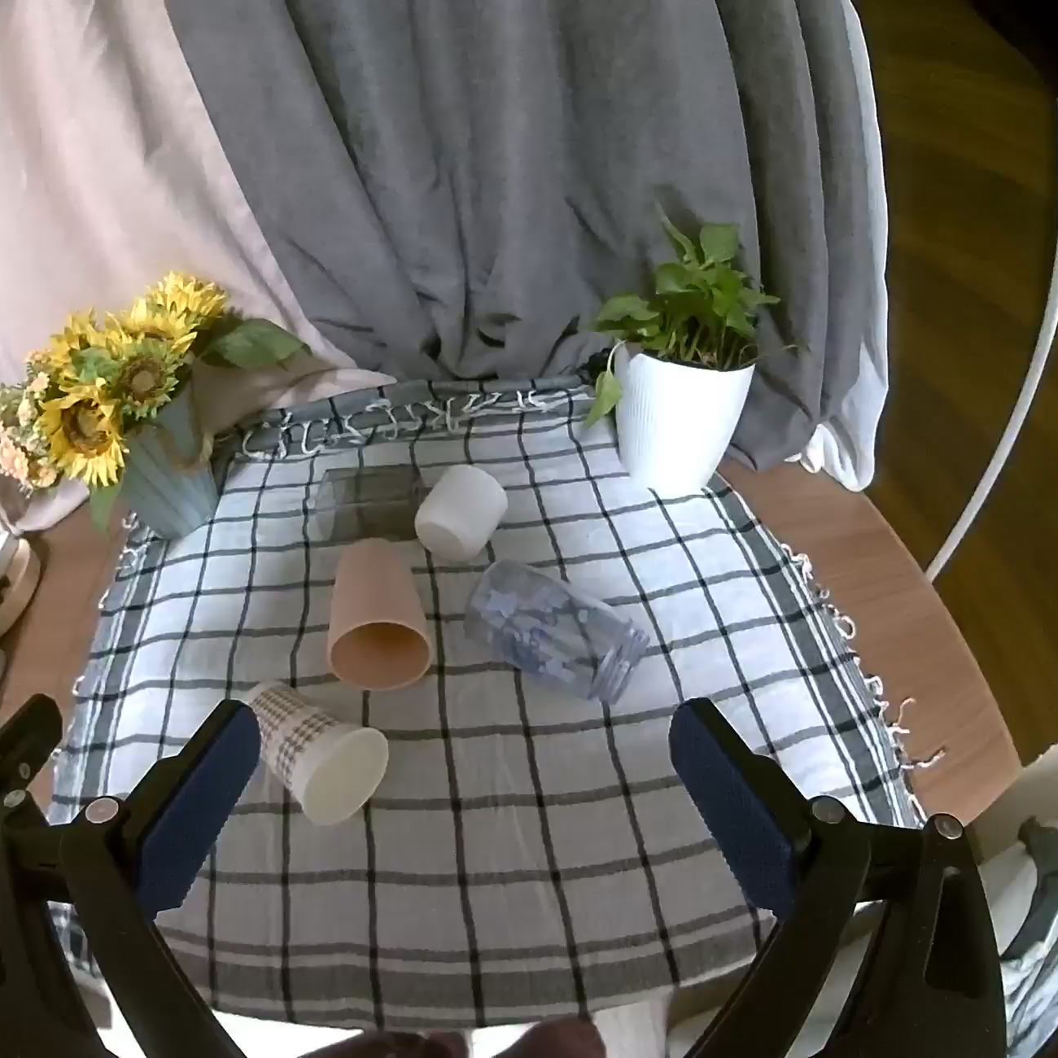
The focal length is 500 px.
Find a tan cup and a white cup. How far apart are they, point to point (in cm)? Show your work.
Tan cup: pixel (377, 648), depth ≈ 37.0 cm
White cup: pixel (463, 509), depth ≈ 41.6 cm
Gap across the image ≈ 12.7 cm
Depth gap = 41.6 - 37.0 = 4.6 cm
Total distance = √(gap across the image² + depth gap²) = √(12.7² + 4.6²) = 13.5 cm
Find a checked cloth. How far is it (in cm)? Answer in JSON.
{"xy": [531, 865], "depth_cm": 27.0}
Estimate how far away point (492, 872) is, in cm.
27.0
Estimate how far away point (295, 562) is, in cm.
46.8
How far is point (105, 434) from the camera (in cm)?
33.5
